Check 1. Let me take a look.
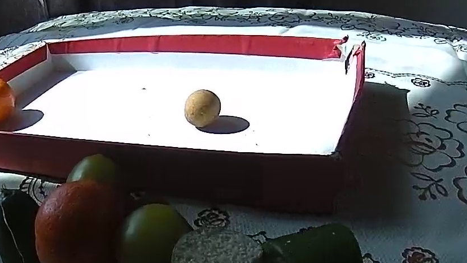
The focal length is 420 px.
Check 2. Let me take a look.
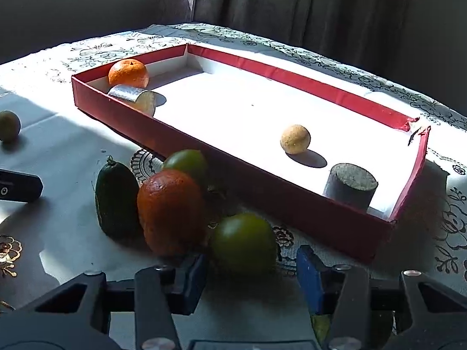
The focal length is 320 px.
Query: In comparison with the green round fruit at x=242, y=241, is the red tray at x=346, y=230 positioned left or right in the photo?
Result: right
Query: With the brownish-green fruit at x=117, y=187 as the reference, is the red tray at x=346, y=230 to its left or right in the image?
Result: right
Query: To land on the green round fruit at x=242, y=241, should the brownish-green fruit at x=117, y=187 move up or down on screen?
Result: down
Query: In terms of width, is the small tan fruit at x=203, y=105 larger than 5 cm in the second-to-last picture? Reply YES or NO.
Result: NO
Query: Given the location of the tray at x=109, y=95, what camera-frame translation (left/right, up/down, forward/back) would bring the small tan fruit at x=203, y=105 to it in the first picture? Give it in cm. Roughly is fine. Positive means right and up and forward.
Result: [-8, 2, 7]
